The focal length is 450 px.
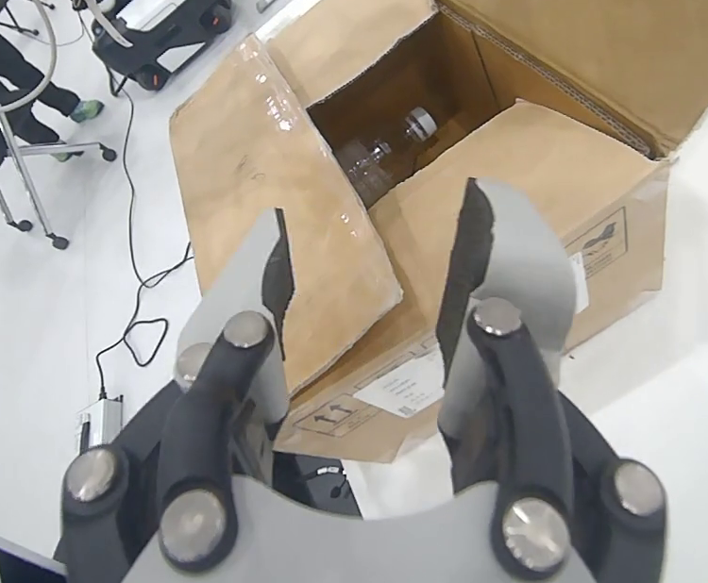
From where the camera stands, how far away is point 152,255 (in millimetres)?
1650

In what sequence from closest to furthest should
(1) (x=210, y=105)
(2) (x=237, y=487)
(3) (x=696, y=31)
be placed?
(2) (x=237, y=487) < (3) (x=696, y=31) < (1) (x=210, y=105)

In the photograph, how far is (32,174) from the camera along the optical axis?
236.9 cm

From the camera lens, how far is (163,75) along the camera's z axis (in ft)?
6.80

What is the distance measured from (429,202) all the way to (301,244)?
7.5 centimetres

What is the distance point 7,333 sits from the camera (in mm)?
1893

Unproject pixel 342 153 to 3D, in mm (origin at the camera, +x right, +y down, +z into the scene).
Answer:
(-14, -129, 415)

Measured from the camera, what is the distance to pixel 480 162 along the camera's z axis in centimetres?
24.4

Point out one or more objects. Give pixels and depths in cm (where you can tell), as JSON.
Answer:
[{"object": "box", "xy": [448, 191], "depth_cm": 24.6}, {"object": "clear bottle", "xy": [392, 145]}]

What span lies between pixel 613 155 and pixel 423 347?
0.400 ft

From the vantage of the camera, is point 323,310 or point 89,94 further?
point 89,94

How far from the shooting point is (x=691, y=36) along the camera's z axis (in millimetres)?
151

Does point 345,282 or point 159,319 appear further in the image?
point 159,319

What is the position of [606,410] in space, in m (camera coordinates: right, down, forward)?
(0.163, 0.078, 0.297)

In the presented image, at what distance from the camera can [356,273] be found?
210 mm

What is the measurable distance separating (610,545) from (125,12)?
248.6 centimetres

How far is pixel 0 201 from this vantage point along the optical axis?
6.663 ft

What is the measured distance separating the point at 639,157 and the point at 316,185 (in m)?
0.16
